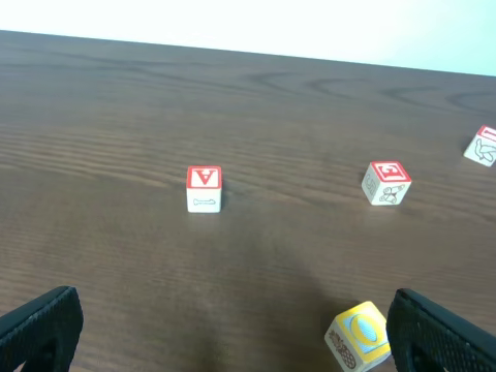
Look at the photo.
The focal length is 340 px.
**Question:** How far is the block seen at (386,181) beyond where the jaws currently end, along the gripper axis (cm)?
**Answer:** Approx. 20.8 cm.

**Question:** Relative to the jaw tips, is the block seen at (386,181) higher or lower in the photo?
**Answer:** The block seen at (386,181) is higher in the photo.

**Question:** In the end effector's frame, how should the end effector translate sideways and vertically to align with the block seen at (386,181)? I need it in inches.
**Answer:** To line the gripper up with the block seen at (386,181) in its own frame, it should move 5.6 in to the right and 2.3 in down.

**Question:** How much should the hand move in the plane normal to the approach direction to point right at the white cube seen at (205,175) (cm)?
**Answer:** It's 2.4 cm to the left and 5.0 cm down.

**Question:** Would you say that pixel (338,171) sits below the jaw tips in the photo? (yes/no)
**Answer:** No.

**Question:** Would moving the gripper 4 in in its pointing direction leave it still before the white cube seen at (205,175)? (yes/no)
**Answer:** Yes.

